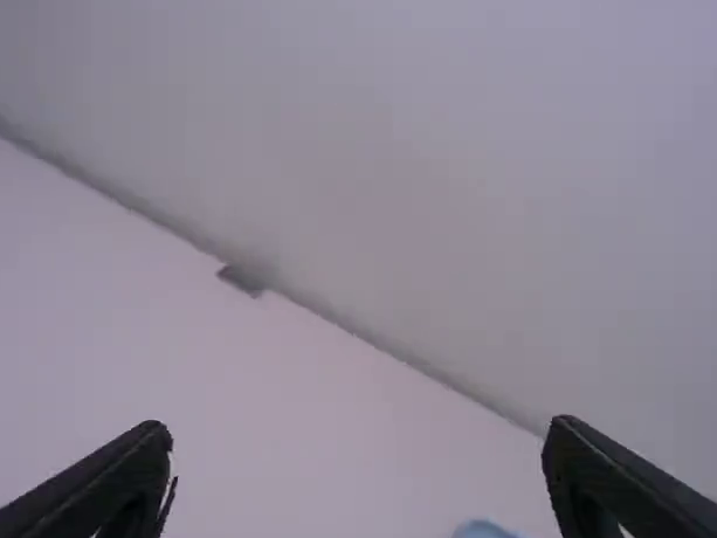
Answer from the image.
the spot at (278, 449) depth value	0.453 metres.
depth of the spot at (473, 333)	0.579 metres.
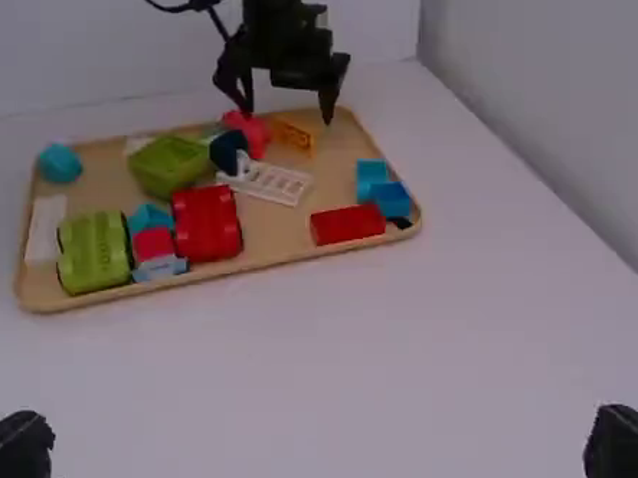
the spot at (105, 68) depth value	0.748 metres.
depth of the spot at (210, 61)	0.782 metres.
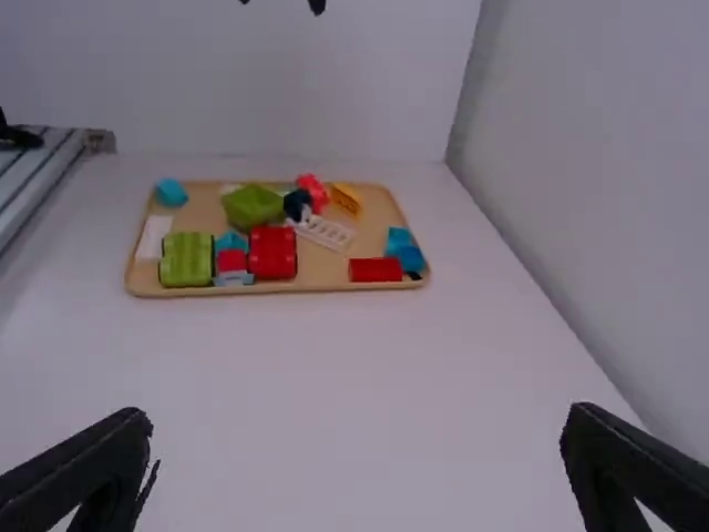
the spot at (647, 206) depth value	0.457 metres.
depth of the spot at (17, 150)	0.650 metres.
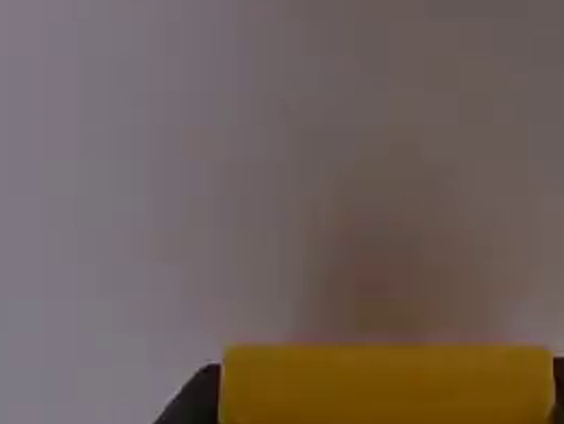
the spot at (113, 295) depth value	0.140 metres.
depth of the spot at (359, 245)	0.125 metres.
